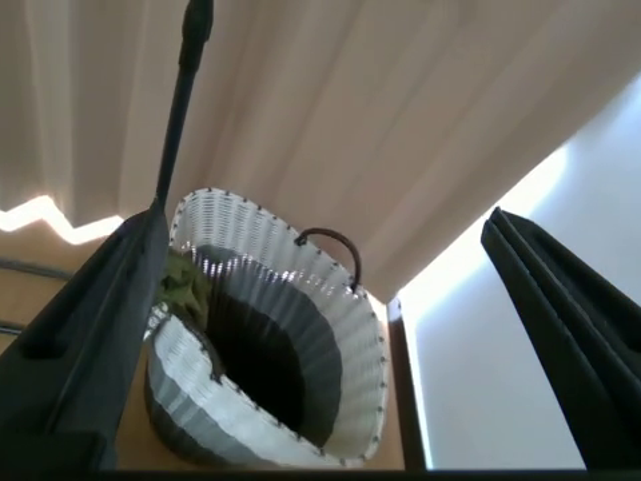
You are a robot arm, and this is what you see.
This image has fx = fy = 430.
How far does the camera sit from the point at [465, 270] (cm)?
Around 120.1 cm.

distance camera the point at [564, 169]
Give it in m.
The depth is 1.010 m.

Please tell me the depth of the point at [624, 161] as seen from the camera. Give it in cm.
Somewhere near 88.4 cm.

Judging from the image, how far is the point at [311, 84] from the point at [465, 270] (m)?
About 0.659 m apart.

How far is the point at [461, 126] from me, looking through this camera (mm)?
It's about 973 mm away.

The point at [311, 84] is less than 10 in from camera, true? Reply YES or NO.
NO.

